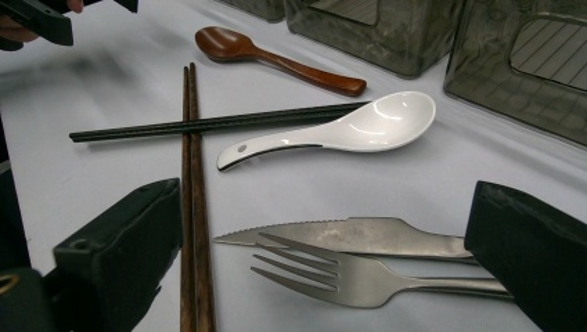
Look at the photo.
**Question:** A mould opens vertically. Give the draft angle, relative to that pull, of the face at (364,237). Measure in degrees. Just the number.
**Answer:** 88

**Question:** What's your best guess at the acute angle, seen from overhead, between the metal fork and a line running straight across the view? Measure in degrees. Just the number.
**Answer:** 16

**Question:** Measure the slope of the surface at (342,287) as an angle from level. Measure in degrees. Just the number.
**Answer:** 2

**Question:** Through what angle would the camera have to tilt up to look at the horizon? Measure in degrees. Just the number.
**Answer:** 48

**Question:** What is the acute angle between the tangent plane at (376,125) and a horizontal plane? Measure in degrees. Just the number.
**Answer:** 11

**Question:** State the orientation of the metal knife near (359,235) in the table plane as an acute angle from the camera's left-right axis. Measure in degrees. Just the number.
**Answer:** 9

